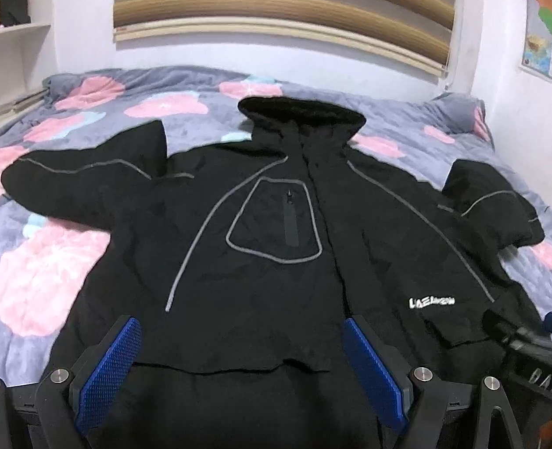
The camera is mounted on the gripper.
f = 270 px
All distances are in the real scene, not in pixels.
* **est. distance the spot at (296, 284) to the spot at (237, 266):** 6 centimeters.
* **est. distance the spot at (150, 393) to the spot at (457, 249):** 41 centimeters.
* **est. distance the spot at (291, 65) to the spot at (222, 178):** 80 centimeters.
* **the spot at (457, 249) or the spot at (150, 393) in front:** The spot at (150, 393).
* **the spot at (222, 178) or the spot at (237, 266) farther away:** The spot at (222, 178).
* **distance from camera to the spot at (150, 398):** 14 centimeters.
* **further back: the spot at (291, 65) or the spot at (296, 284):** The spot at (291, 65).
